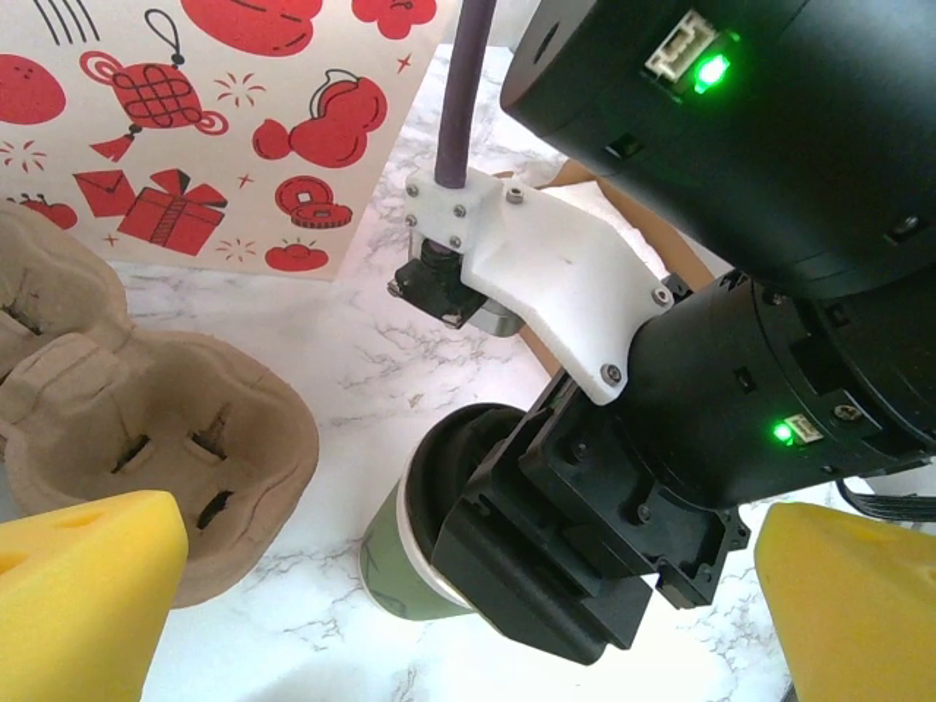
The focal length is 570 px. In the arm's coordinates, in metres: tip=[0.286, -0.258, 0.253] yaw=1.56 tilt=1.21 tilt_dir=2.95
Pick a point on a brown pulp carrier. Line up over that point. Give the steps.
Brown pulp carrier: at (161, 439)
Where the gripper would land: (248, 684)
Error right in the image ≈ -0.070 m
Error up in the image ≈ 0.095 m
Image right, in the arm's axes = (cos(yaw), sin(yaw)) = (cos(1.56), sin(1.56)) = (0.011, 1.000)
Image up, in the arm's axes = (-sin(yaw), cos(yaw)) = (-1.000, 0.011)
Move = error right * image right + error up * image up = -0.070 * (0.011, 1.000) + 0.095 * (-1.000, 0.011) = (-0.096, -0.069) m
Target = tip + move = (0.286, -0.258) + (-0.096, -0.069) = (0.190, -0.327) m
Distance to move = sqrt((-0.096)^2 + (-0.069)^2) = 0.118 m
Lined up to begin with (within 0.02 m)? 0.118 >= 0.02, so no
